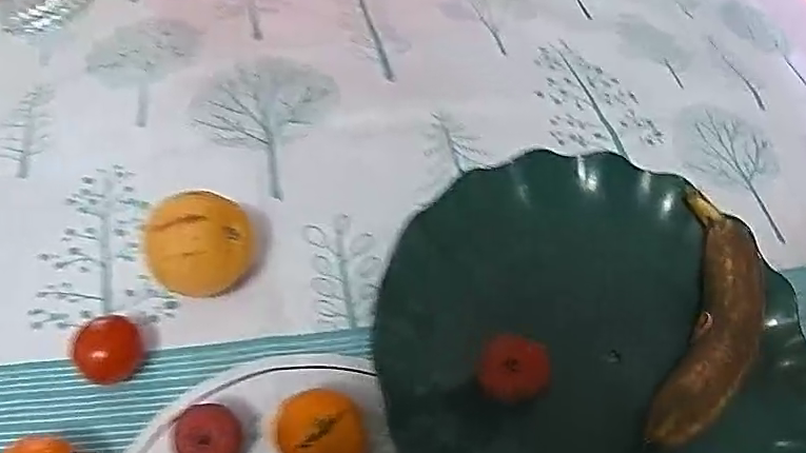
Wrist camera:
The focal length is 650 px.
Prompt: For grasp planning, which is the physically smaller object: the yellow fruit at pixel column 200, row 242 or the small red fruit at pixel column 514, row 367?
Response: small red fruit

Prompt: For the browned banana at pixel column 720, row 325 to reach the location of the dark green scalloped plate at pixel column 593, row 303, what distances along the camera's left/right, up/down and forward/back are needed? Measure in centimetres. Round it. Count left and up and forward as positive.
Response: [+6, +1, +3]

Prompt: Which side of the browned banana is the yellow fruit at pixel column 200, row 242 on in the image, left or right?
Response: left

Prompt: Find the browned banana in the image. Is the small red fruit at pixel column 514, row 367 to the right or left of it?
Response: left

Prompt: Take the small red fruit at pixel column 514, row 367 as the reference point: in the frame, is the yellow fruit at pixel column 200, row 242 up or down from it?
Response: up

